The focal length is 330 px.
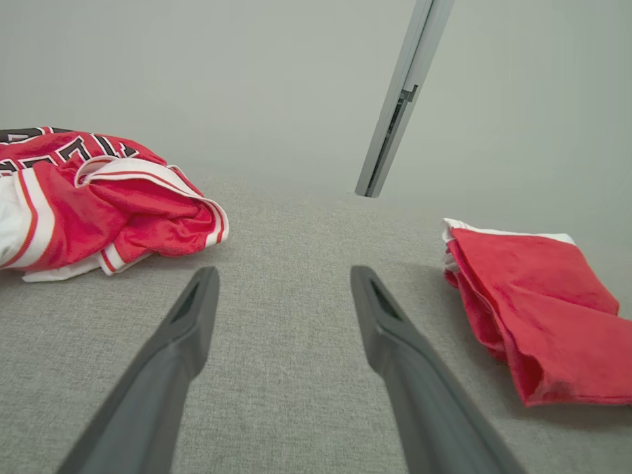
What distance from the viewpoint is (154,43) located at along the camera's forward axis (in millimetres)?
642

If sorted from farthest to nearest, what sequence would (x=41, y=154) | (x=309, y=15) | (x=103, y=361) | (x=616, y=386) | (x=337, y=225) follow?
(x=309, y=15) → (x=337, y=225) → (x=41, y=154) → (x=616, y=386) → (x=103, y=361)

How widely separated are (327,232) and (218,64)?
0.521m

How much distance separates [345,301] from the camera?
25.9cm

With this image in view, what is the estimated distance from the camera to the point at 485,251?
274 mm

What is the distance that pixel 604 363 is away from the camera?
8.58 inches

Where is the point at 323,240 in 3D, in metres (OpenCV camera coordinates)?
(0.007, 0.004, 0.330)

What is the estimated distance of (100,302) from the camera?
0.669ft

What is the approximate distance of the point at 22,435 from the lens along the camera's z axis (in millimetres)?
135

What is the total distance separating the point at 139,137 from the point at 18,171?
538mm

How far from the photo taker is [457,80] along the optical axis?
734mm

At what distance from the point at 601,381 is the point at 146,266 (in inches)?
12.44

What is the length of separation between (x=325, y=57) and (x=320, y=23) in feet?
0.198

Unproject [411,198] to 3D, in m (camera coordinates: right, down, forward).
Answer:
(0.242, -0.097, 0.865)

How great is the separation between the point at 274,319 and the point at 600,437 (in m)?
0.229

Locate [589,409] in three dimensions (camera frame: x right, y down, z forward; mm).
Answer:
(191, 120, 229)

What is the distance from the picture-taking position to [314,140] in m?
0.774

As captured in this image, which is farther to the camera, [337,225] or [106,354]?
[337,225]

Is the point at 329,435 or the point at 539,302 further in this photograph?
the point at 539,302

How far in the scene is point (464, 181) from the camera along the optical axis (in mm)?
858

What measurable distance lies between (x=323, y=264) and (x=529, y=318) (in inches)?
6.11

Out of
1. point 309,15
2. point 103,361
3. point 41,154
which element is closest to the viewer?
point 103,361
